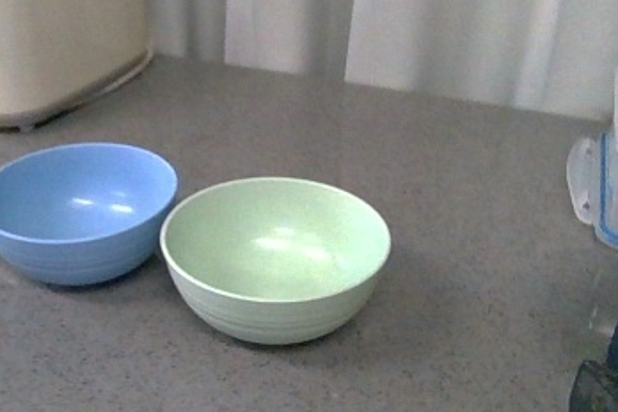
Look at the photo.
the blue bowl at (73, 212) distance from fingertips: 45 cm
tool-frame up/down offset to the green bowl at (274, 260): down 20 cm
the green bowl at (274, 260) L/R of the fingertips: right
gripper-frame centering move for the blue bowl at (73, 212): left 11 cm, then down 19 cm
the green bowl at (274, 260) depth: 48 cm
